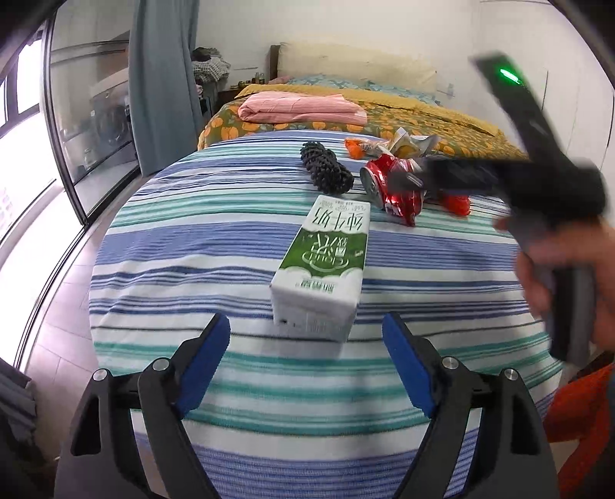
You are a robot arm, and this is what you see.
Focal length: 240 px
Judging from the image, how far is point (274, 182) from point (252, 75)? (in centimeters) Format: JSON
Answer: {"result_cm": 242.3}
Judging from the image, how far is point (201, 110) from point (145, 377)? (in centimeters) Format: JSON
Answer: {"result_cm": 230.0}
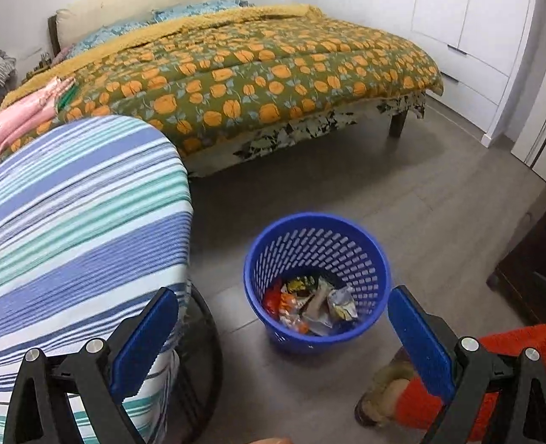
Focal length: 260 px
Judging from the image, how far is point (347, 191) from point (450, 238)? (in centimeters) Format: JSON
Answer: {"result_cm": 42.4}
Judging from the image, how far is point (186, 103) from point (238, 94)? (in centimeters) Format: JSON
Answer: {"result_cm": 12.1}
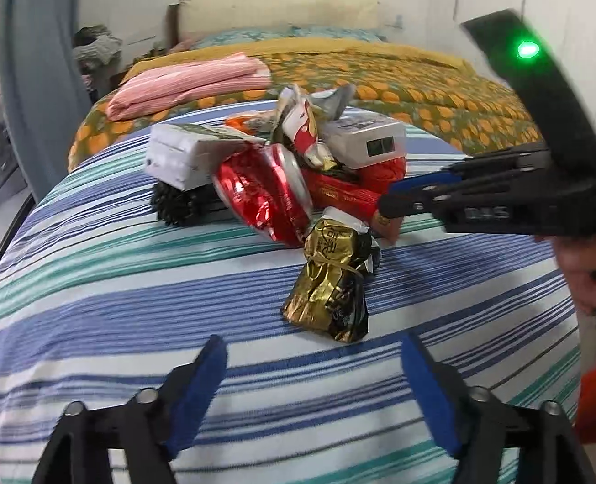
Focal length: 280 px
Judging from the image, how far is point (102, 326) from point (352, 260)? (in centimeters) Format: JSON
Answer: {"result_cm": 17.7}
Judging from the image, how far is point (257, 428) from point (473, 73)? (in centimeters) Format: JSON
Answer: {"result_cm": 185.4}
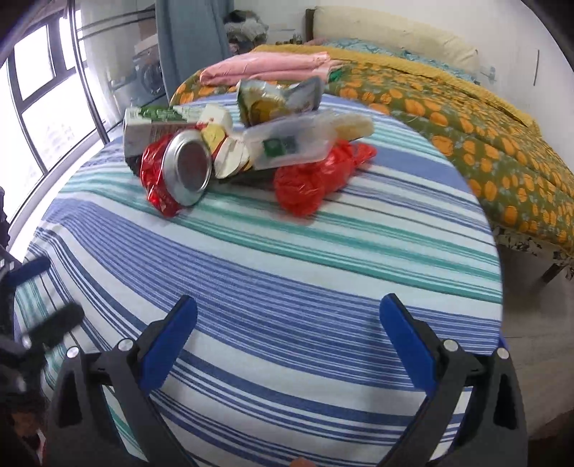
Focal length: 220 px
Judging from the image, how far is point (310, 81) from point (416, 385)? (in centimeters) Format: JSON
Answer: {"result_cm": 24.5}
Judging from the image, how far is point (417, 106) from point (291, 304)? (in centimeters) Format: JSON
Answer: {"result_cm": 48.8}
